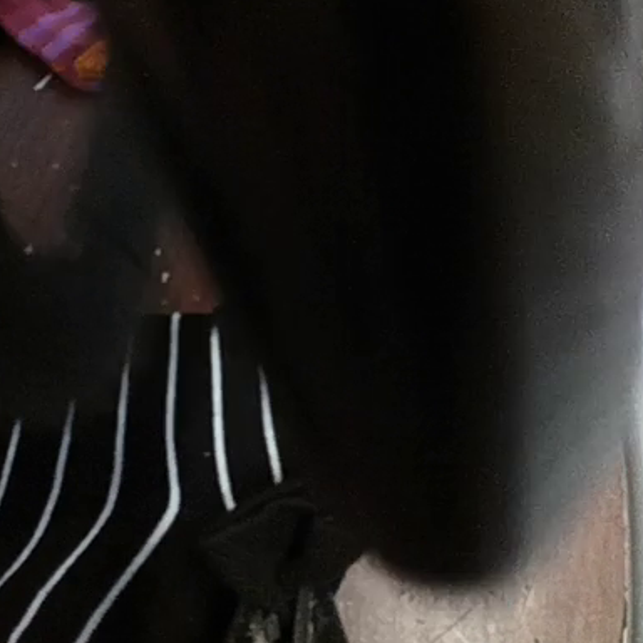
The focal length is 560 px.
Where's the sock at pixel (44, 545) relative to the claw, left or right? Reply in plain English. The lateral correction needed for the sock at pixel (44, 545) is to the left.
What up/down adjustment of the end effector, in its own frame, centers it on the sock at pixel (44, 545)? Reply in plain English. For the arm to point straight at the sock at pixel (44, 545), its up/down shift in the gripper's own frame is 0.004 m up.
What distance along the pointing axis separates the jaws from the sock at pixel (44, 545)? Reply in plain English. Only counting the approach direction, the sock at pixel (44, 545) is forward of the fingertip plane by 0.008 m.
